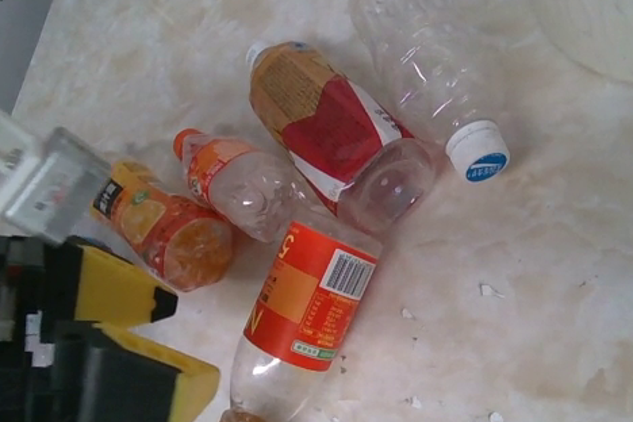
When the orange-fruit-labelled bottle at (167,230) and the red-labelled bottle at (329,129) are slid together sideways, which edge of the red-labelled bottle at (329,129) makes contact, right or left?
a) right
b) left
b) left

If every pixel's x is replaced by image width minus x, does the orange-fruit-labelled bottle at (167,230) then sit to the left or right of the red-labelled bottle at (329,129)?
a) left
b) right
b) right

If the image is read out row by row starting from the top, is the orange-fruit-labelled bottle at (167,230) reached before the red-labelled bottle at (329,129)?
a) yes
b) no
b) no

